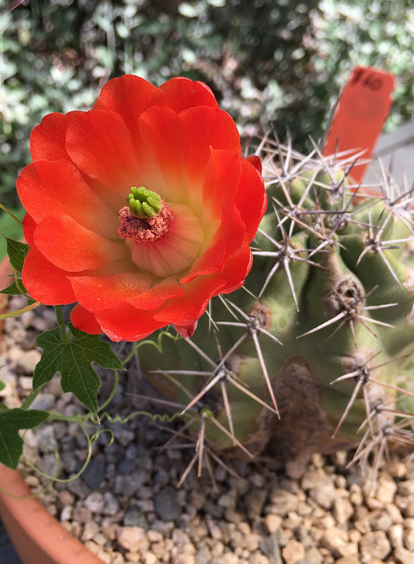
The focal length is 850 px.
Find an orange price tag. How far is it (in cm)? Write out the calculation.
Pixel: (361, 115)
Edge pixels: (353, 178), (375, 69)
Span in pixels = √((375 − 353)² + (178 − 69)²) = 111 px
Actual span ≈ 5.1 cm
Depth = focal length × actual span / span in pixels = 850 × 5.1 / 111 = 39.1 cm
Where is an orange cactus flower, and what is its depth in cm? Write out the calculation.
Pixel: (139, 208)
Edge pixels: (87, 330), (193, 81)
Span in pixels = √((193 − 87)² + (330 − 81)²) = 271 px
Actual span ≈ 7.4 cm
Depth = focal length × actual span / span in pixels = 850 × 7.4 / 271 = 23.2 cm
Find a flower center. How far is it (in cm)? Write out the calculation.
Pixel: (144, 216)
Edge pixels: (143, 242), (145, 189)
Span in pixels = √((145 − 143)² + (242 − 189)²) = 53 px
Actual span ≈ 1.5 cm
Depth = focal length × actual span / span in pixels = 850 × 1.5 / 53 = 24.1 cm
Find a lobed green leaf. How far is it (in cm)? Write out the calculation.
Pixel: (75, 362)
Edge pixels: (37, 343), (122, 369)
Span in pixels = √((122 − 37)² + (369 − 343)²) = 89 px
Actual span ≈ 2.7 cm
Depth = focal length × actual span / span in pixels = 850 × 2.7 / 89 = 25.8 cm
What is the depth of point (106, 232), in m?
0.249
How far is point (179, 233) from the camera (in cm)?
24.0
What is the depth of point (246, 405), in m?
0.294
